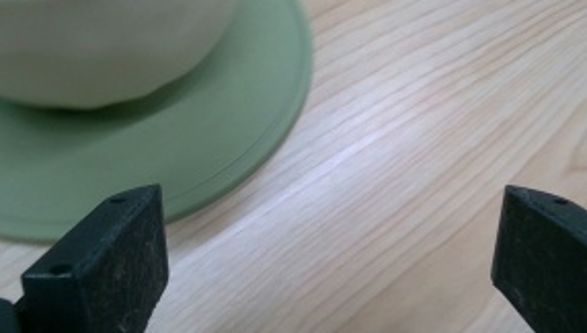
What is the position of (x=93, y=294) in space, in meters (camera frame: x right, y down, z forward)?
(-0.029, 0.019, 0.064)

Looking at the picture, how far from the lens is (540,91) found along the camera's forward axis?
0.574 ft

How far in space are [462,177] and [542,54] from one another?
7.5 centimetres

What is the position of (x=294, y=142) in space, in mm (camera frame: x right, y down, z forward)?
(0, -8, 156)

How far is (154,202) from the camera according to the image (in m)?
0.087

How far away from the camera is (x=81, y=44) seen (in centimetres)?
10.3

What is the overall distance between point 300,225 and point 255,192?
18mm

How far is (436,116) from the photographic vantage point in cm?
16.6

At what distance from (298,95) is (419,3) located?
79 millimetres

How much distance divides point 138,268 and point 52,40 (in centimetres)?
5.7

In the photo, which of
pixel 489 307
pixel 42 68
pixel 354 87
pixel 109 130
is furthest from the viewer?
pixel 354 87

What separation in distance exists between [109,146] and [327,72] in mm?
84

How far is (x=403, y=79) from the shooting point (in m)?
0.175

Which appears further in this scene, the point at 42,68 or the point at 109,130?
the point at 109,130

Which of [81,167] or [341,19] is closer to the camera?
[81,167]

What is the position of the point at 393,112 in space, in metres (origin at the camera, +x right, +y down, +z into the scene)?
(0.036, -0.020, 0.166)

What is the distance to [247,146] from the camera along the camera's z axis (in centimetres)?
14.9

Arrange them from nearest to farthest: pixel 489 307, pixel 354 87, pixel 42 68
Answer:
pixel 42 68 < pixel 489 307 < pixel 354 87

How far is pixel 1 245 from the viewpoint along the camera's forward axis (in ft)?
0.430

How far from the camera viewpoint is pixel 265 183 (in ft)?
0.482

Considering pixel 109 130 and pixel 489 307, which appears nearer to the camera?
pixel 489 307

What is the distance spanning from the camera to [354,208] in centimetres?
14.4

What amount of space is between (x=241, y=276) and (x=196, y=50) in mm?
69
